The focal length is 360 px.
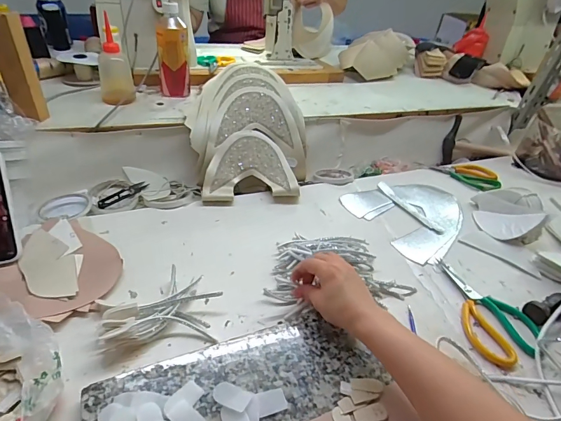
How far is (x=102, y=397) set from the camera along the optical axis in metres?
0.386

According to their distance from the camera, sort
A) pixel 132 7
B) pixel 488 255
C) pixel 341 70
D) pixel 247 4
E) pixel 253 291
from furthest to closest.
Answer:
pixel 247 4
pixel 341 70
pixel 132 7
pixel 488 255
pixel 253 291

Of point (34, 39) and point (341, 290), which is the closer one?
point (341, 290)

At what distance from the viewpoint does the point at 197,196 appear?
69.7 centimetres

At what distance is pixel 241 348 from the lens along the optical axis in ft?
1.463

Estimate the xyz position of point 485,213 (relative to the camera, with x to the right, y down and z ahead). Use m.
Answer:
(0.422, 0.006, 0.741)

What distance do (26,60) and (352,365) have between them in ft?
2.306

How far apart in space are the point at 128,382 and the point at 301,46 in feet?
3.116

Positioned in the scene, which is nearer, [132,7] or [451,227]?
[451,227]

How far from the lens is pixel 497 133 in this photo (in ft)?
3.214

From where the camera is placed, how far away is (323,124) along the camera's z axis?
0.822m

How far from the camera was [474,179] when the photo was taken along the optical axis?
2.783ft

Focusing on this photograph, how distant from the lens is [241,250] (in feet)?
1.982

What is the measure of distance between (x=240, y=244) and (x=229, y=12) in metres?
0.921

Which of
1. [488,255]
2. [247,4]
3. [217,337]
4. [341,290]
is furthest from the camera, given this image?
[247,4]

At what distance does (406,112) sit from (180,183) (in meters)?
0.565

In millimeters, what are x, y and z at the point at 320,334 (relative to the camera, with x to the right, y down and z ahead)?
(53, 163, 474)

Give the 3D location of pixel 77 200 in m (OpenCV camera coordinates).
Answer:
(-0.367, -0.019, 0.653)

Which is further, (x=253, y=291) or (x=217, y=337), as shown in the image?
(x=253, y=291)

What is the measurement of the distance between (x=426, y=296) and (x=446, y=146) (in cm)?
52.9

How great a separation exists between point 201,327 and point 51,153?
442 millimetres

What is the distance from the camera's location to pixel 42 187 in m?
0.658

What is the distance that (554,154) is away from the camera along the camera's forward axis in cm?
89.4
